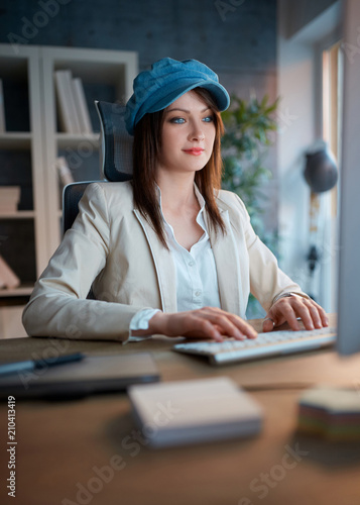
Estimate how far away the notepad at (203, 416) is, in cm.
35.7
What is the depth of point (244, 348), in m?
0.68
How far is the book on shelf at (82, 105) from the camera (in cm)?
266.2
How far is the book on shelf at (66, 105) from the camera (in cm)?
263.7
